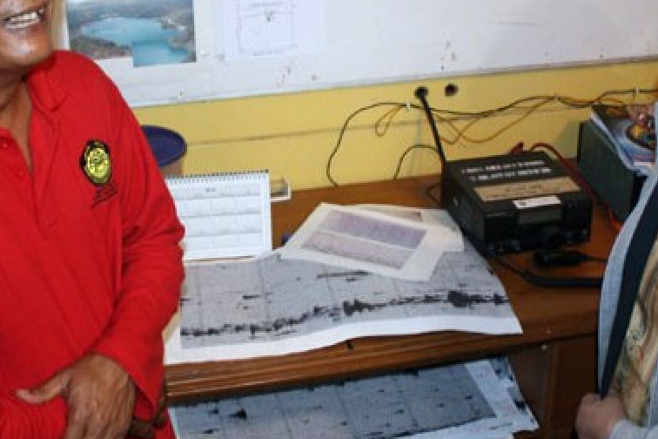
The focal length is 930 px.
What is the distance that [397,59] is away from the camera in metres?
2.06

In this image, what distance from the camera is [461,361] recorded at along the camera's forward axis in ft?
6.47

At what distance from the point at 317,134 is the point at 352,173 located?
0.45ft

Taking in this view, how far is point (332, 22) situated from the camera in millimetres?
1988

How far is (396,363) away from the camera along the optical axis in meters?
1.59

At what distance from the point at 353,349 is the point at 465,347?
194mm

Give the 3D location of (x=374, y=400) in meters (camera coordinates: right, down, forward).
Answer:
(0.09, 0.37, 1.91)

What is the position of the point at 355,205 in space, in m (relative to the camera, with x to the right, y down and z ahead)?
(0.06, -0.03, 2.01)

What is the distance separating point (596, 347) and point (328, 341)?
0.51 meters

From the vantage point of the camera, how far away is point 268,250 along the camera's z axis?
1858 millimetres

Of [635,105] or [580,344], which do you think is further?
[635,105]

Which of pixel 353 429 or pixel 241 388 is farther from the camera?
pixel 353 429

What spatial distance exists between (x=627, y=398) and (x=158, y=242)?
30.2 inches

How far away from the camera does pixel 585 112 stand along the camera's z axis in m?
2.22

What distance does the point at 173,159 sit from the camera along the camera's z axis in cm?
185

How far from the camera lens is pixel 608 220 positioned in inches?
76.4

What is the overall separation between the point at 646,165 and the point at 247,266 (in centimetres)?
83

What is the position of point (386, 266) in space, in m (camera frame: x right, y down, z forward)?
(0.11, 0.09, 1.77)

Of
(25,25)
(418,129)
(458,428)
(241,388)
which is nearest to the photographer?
(25,25)

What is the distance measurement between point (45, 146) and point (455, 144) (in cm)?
117

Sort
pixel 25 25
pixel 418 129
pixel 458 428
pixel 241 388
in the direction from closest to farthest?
pixel 25 25 < pixel 241 388 < pixel 458 428 < pixel 418 129

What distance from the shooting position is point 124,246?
4.65 ft

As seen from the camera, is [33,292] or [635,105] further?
[635,105]
